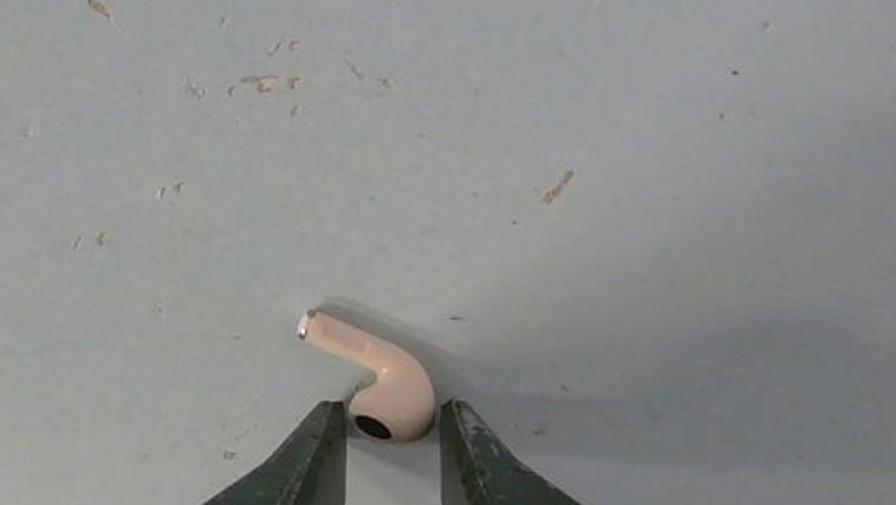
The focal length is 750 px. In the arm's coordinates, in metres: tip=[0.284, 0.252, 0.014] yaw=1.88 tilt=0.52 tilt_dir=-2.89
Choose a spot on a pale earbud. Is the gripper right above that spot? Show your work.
Pale earbud: at (390, 408)
Going straight down, the gripper lands at: (391, 415)
Error right in the picture ~ 0.000 m
Error up in the picture ~ 0.002 m
Picture right, in the arm's axes = (cos(yaw), sin(yaw)) = (cos(1.88), sin(1.88)) = (-0.304, 0.953)
Picture up, in the arm's axes = (-sin(yaw), cos(yaw)) = (-0.953, -0.304)
Move = error right * picture right + error up * picture up = 0.000 * (-0.304, 0.953) + 0.002 * (-0.953, -0.304) = (-0.002, -0.001) m
New position = tip + move = (0.284, 0.252) + (-0.002, -0.001) = (0.282, 0.251) m
Length of the move = sqrt((-0.002)**2 + (-0.001)**2) = 0.002 m
Lined up (within 0.02 m)? 0.002 < 0.02, so yes
